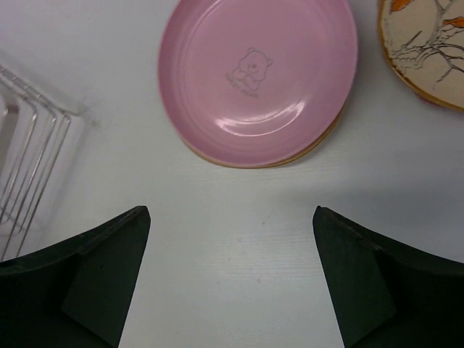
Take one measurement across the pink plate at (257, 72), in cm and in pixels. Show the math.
True size ≈ 19.4 cm
Edges: (159, 83), (351, 83)
Apparent size = 351 − 159 = 192 px
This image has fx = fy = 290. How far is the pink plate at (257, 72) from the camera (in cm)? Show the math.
Depth = focal length × true size ÷ apparent size = 290 × 19.4 ÷ 192 = 29.3 cm
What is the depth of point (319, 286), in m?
0.302
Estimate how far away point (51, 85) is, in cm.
42.6
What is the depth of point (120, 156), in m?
0.386
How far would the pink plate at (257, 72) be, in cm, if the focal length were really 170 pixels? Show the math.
Depth = focal length × true size ÷ apparent size = 170 × 19.4 ÷ 192 = 17.2 cm
